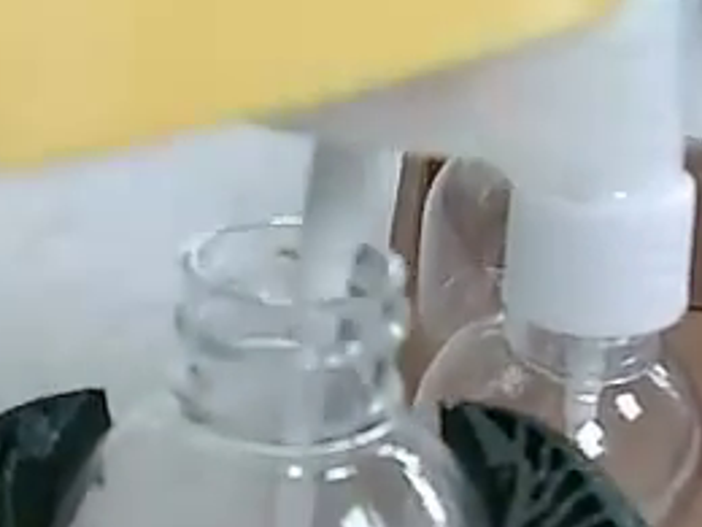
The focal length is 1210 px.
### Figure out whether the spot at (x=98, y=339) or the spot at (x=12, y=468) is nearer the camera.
The spot at (x=12, y=468).

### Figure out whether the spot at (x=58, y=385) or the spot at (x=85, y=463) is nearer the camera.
The spot at (x=85, y=463).

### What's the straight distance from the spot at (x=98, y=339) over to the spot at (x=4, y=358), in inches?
1.0 inches.

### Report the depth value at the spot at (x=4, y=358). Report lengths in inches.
12.7 inches.

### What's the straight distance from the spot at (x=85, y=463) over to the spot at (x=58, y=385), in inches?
7.6 inches.

